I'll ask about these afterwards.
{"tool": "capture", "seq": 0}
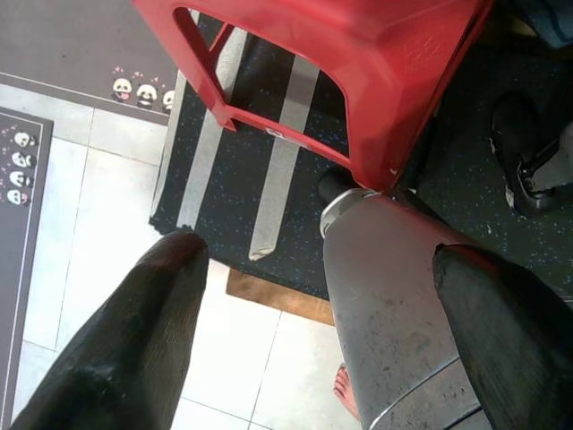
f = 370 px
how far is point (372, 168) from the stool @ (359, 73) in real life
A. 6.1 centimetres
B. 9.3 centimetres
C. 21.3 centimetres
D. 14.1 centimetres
C
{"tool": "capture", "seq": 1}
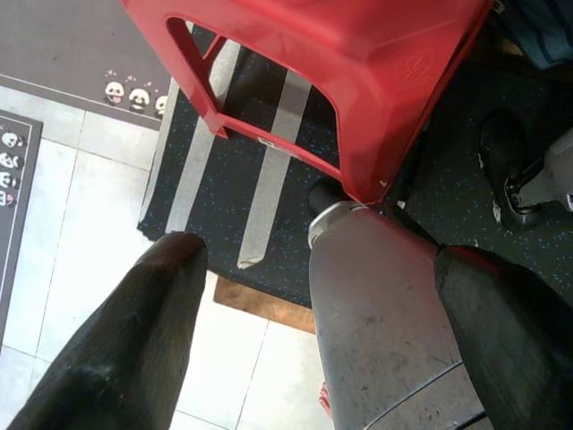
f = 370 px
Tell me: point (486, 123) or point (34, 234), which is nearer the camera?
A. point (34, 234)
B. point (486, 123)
B
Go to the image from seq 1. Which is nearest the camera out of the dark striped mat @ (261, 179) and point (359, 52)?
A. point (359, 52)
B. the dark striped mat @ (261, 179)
A
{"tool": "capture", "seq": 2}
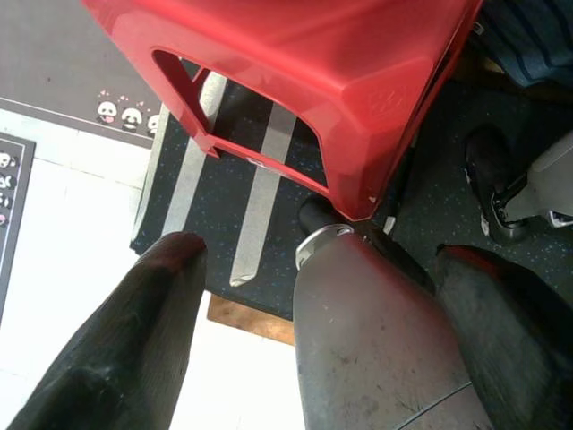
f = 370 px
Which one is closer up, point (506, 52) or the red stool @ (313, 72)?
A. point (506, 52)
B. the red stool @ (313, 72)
B
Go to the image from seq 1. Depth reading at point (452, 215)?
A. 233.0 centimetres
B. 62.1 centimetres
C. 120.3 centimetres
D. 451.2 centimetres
B
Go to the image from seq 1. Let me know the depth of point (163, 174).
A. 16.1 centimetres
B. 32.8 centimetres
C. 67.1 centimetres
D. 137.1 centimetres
C
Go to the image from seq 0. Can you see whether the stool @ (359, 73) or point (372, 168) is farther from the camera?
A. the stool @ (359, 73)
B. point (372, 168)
B
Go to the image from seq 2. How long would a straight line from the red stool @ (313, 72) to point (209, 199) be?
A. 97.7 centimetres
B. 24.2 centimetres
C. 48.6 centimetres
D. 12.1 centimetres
C
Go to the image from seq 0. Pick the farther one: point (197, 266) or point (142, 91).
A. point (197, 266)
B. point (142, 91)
B
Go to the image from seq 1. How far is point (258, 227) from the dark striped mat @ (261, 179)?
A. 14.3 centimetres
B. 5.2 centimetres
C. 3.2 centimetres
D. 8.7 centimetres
D
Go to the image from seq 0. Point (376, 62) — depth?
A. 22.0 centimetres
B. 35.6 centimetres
A
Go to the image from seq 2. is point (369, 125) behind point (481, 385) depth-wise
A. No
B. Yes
B
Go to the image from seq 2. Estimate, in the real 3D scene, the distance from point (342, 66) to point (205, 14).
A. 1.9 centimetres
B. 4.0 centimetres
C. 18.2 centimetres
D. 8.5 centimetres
D
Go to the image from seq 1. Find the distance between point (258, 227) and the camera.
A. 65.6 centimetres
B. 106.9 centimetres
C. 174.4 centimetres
A
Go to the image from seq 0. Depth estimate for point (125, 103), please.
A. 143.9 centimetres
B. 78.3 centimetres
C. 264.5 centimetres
B
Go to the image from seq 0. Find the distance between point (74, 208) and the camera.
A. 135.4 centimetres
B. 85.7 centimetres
B
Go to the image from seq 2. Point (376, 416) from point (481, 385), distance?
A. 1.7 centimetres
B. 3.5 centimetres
B
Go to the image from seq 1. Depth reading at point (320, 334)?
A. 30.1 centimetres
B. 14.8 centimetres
B
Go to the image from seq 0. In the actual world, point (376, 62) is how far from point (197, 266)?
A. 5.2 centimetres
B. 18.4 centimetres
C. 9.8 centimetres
B
